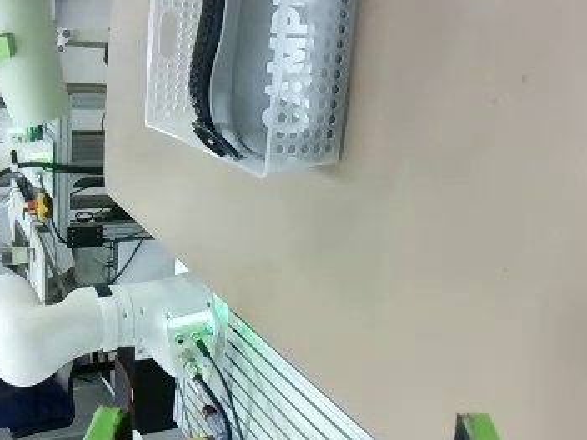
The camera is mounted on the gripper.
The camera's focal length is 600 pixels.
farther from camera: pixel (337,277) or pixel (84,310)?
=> Pixel (84,310).
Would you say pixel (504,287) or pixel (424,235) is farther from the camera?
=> Pixel (424,235).
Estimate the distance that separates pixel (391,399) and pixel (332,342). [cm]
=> Approximately 8.2 centimetres.
